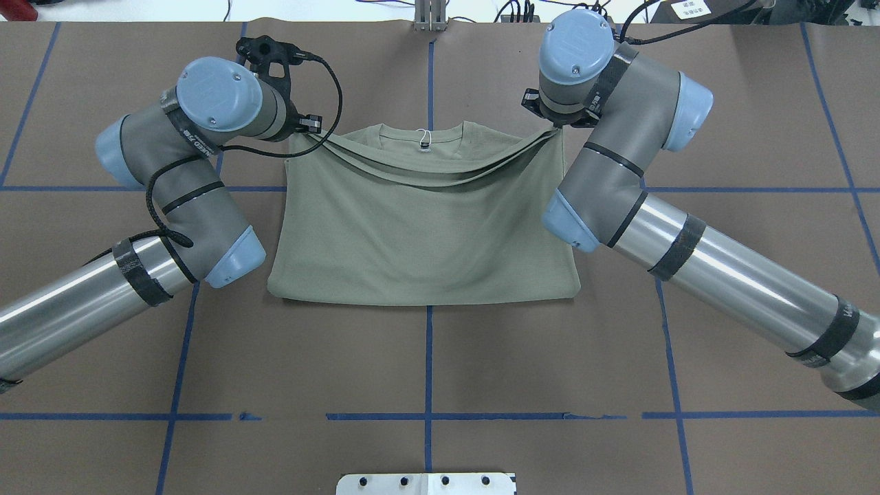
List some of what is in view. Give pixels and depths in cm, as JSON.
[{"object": "aluminium frame post", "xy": [430, 15], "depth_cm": 99.0}, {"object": "red cylinder bottle", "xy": [13, 10], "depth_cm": 111.8}]
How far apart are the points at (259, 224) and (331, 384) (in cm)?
31.6
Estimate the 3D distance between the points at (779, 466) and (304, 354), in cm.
76.1
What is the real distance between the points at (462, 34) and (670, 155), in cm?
49.7
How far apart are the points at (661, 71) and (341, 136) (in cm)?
59.5
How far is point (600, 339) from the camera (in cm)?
80.1
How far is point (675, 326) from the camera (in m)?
0.814
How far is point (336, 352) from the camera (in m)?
0.791
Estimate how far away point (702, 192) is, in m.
0.900
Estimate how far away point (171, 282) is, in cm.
54.1
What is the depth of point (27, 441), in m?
0.734
